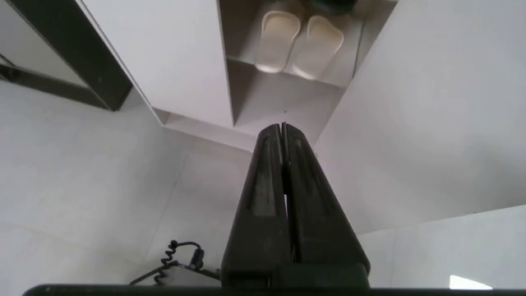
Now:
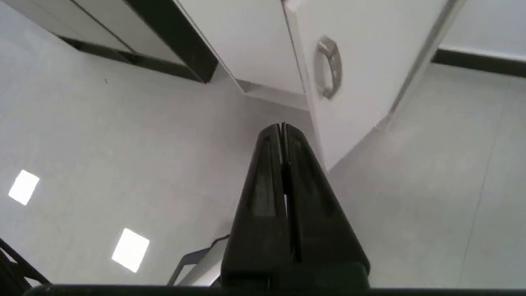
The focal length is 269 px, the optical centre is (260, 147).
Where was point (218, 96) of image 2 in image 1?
[129, 127]
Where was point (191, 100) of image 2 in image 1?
[94, 130]
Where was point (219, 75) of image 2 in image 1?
[132, 102]
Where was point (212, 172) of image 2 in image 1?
[117, 217]
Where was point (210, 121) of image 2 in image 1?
[118, 155]
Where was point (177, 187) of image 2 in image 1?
[66, 240]
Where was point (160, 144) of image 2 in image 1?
[44, 183]
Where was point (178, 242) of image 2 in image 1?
out of view
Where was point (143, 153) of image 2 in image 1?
[15, 196]
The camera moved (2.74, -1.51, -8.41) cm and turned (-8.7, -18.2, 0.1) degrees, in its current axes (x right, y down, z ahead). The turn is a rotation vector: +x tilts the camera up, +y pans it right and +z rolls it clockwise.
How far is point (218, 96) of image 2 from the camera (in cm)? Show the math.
Same point in image 1: (129, 127)
Lens distortion: small
Corrected for the turn = (129, 127) rotated by (8.7, 18.2, -0.1) degrees = (222, 89)
Parallax in y = 89 - 96 = -7 px, too small to triangulate
Depth ~ 122.5 cm
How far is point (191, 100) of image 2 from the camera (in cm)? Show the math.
Same point in image 1: (94, 130)
Lens distortion: small
Corrected for the turn = (94, 130) rotated by (8.7, 18.2, -0.1) degrees = (194, 93)
Parallax in y = 93 - 100 = -7 px, too small to triangulate
Depth ~ 126.1 cm
